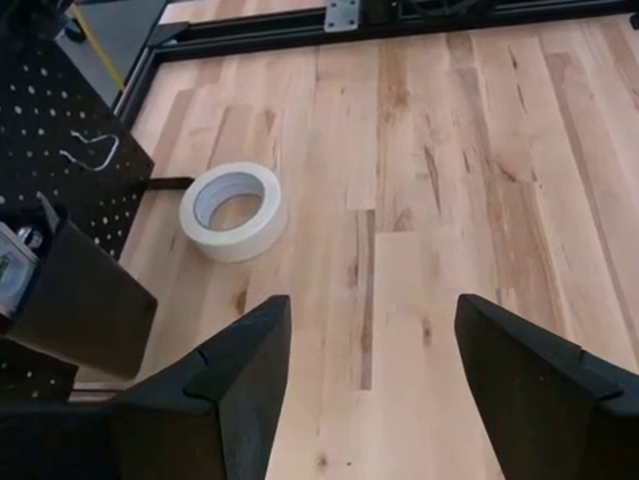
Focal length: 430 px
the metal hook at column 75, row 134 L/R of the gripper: left
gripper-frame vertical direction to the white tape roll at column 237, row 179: down
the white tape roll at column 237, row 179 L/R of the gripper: left
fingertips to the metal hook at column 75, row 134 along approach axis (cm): 33.2
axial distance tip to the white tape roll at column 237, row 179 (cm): 40.1
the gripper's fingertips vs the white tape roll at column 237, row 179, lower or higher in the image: lower
